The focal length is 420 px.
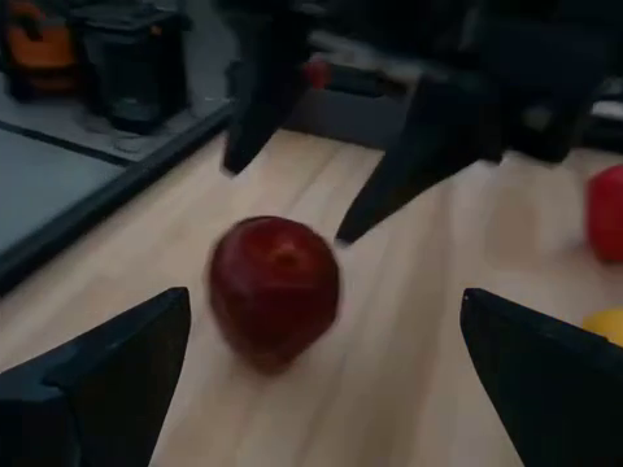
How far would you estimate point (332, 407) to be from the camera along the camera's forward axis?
233 mm

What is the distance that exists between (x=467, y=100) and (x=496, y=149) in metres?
0.03

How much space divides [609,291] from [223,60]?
10.497ft

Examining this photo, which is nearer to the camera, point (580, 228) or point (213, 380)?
point (213, 380)

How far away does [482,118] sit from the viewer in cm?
14.9

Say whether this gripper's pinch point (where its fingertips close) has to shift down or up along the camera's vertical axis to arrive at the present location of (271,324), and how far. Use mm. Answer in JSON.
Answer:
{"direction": "down", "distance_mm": 24}

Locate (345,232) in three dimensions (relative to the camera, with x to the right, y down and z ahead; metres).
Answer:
(0.014, 0.000, 0.180)

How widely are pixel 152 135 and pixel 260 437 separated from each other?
86.76 inches

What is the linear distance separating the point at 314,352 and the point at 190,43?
3621mm

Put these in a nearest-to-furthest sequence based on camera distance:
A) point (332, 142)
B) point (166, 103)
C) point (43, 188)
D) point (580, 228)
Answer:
1. point (580, 228)
2. point (332, 142)
3. point (43, 188)
4. point (166, 103)

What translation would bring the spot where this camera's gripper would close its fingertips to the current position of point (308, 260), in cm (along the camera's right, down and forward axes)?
(-0.7, -0.7, 9.7)

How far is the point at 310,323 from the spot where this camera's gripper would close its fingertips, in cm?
10.3

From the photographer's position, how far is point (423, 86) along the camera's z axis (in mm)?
166

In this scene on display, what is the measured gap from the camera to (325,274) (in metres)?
0.21

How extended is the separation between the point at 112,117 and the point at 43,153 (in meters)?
0.39

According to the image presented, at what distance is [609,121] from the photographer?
1.716 ft

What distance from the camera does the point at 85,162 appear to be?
6.330 feet

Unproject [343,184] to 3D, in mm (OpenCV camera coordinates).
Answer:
(31, -47, 412)

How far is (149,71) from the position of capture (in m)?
2.04

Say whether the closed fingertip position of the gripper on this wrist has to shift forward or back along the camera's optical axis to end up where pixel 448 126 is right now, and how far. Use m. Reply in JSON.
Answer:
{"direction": "forward", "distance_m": 0.047}

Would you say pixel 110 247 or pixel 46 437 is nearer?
pixel 46 437

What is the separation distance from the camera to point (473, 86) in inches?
5.97

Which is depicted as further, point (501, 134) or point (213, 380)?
point (213, 380)

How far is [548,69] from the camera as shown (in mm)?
139

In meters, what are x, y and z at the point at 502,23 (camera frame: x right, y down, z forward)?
(0.066, -0.072, 0.147)

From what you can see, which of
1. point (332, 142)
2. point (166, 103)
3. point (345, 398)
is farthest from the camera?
point (166, 103)

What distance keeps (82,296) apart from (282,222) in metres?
0.16
